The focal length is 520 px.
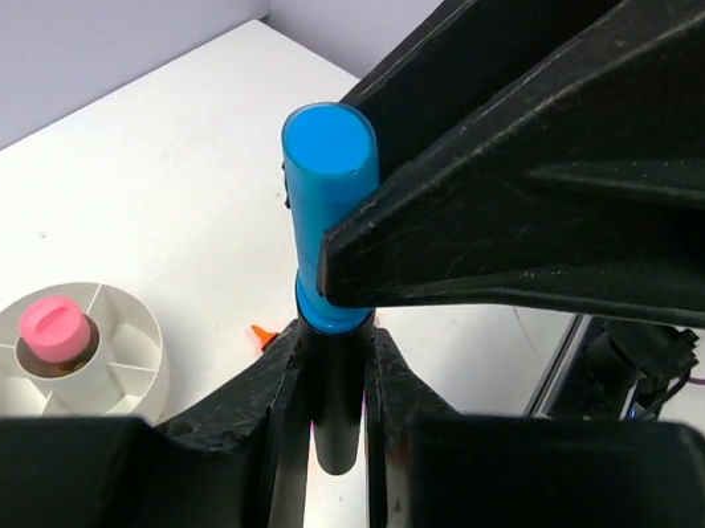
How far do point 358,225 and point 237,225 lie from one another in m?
0.59

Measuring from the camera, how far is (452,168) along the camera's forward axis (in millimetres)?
74

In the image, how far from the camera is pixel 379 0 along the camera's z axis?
0.81 metres

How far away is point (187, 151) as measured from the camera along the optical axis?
0.71m

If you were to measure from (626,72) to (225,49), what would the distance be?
2.902 ft

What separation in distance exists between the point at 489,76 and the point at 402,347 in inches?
19.92

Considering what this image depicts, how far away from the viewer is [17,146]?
0.67 meters

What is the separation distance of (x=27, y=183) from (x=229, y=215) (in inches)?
9.65

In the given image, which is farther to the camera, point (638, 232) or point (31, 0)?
point (31, 0)

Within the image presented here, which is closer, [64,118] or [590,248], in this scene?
[590,248]

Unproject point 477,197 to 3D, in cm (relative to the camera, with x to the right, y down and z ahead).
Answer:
(1.9, -1.0, 7.8)

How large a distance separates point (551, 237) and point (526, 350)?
0.57 metres

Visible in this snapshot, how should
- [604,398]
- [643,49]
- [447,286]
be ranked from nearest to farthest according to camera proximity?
1. [643,49]
2. [447,286]
3. [604,398]

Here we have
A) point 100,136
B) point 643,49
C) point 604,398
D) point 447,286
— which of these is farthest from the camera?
point 100,136

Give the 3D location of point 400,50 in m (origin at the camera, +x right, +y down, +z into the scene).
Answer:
(0.009, -0.041, 0.100)

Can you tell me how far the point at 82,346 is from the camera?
1.307 ft

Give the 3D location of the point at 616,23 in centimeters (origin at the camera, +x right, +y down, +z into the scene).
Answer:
(3.6, -3.3, 7.1)

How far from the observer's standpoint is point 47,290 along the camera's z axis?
0.46 m

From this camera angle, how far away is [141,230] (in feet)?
2.04

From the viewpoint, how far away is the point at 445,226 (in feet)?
0.26

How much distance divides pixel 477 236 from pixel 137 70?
0.82 meters

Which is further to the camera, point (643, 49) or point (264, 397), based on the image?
point (264, 397)

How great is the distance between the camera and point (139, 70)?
78.1cm
